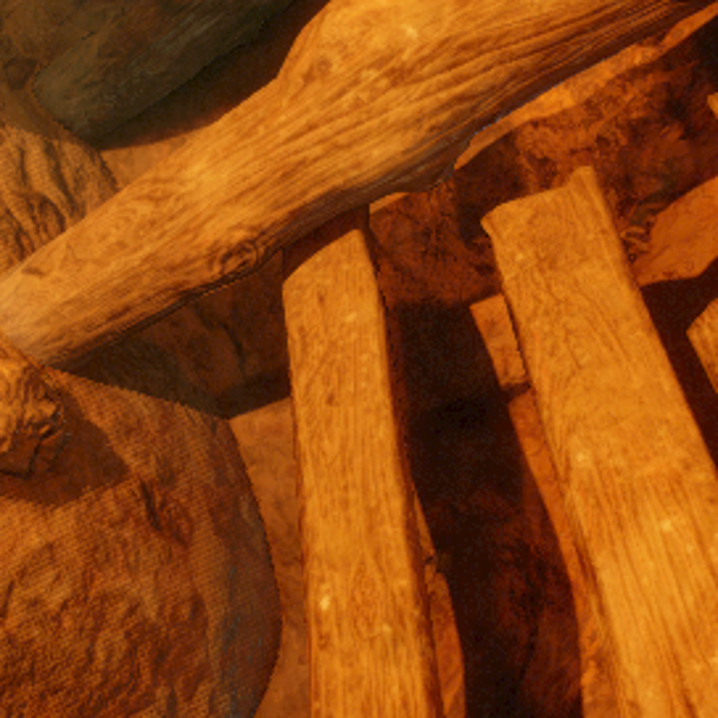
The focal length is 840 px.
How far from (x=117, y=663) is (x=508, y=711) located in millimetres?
978

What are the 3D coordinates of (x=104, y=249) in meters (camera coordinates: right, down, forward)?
(-0.67, -0.29, 2.15)

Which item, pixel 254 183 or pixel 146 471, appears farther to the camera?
pixel 146 471

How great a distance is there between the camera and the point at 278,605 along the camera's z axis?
8.77 feet

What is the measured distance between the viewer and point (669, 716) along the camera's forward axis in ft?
3.95

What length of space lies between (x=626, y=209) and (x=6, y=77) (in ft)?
7.03

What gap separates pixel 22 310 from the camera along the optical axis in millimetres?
2260

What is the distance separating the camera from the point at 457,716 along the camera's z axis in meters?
2.15

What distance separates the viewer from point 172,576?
2.32 meters

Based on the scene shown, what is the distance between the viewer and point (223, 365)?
9.49ft

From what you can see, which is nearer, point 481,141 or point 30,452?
point 30,452

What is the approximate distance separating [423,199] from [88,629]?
1.64m

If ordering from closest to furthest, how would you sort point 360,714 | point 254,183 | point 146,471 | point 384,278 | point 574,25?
point 360,714
point 574,25
point 254,183
point 146,471
point 384,278

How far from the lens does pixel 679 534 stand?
1319 mm

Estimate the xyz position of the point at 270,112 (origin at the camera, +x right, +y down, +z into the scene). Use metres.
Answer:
(-0.21, -0.57, 1.93)

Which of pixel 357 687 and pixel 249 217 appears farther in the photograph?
pixel 249 217

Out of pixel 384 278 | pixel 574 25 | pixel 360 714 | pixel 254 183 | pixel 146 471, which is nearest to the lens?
pixel 360 714

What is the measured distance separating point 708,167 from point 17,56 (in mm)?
2360

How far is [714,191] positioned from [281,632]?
1779mm

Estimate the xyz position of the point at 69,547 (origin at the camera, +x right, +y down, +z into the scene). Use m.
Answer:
(-0.74, 0.48, 2.10)

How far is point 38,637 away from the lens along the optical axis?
1.97 meters

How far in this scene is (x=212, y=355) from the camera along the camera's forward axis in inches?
115

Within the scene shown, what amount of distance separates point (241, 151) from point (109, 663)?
1.33m
